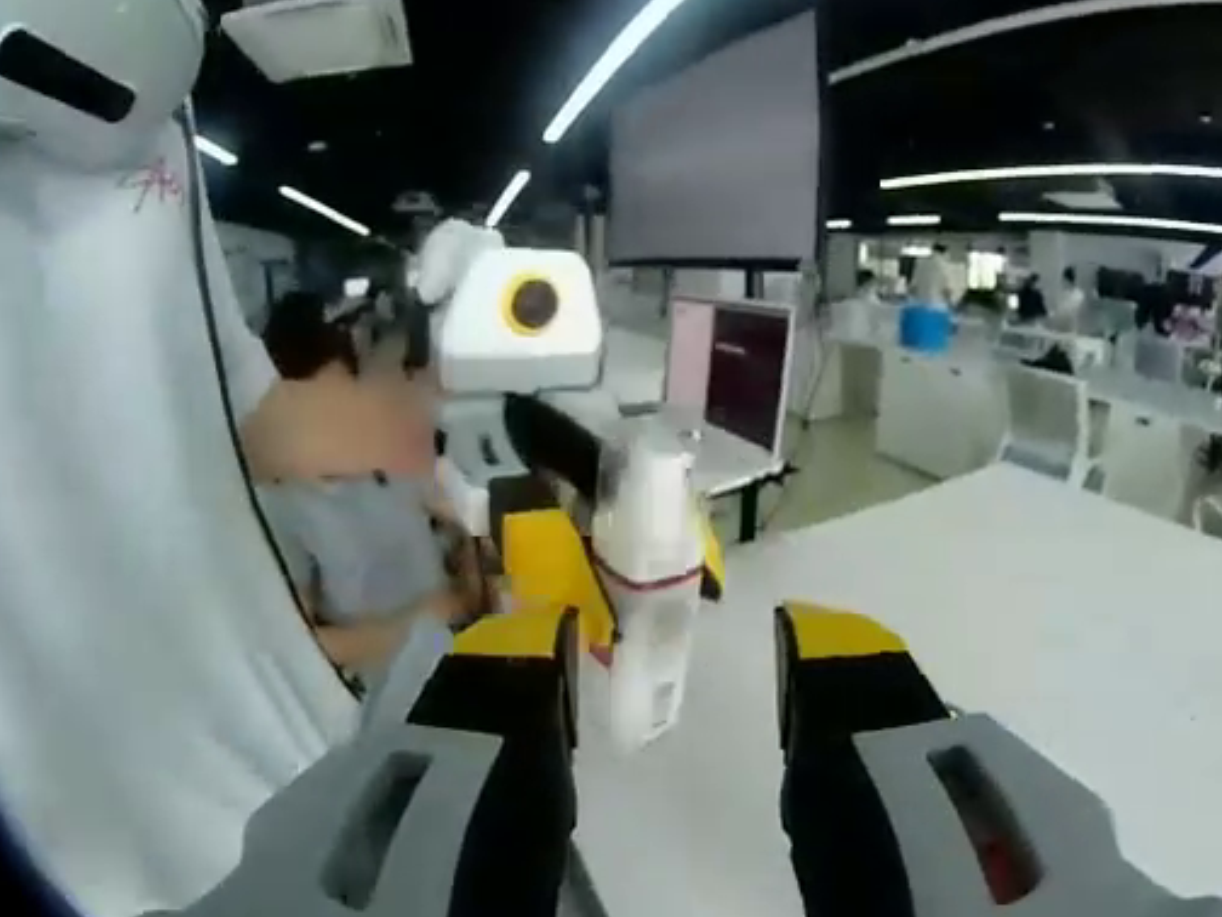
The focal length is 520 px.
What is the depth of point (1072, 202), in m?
3.467
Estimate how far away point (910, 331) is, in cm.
305.5
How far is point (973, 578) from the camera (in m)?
0.656
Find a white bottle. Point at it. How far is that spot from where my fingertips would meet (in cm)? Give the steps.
Where the fingertips would meet: pixel (720, 593), depth ≈ 12.8 cm
White bottle: pixel (646, 508), depth ≈ 13.4 cm
Ahead = object depth - fingertip depth = 13.4 - 12.8 = 0.6 cm
Right of the fingertips ≈ -2.0 cm
Down from the fingertips ≈ -2.2 cm
Distance = √(ahead² + right² + down²) = √(0.6² + (-2.0)² + (-2.2)²) = 3.0 cm
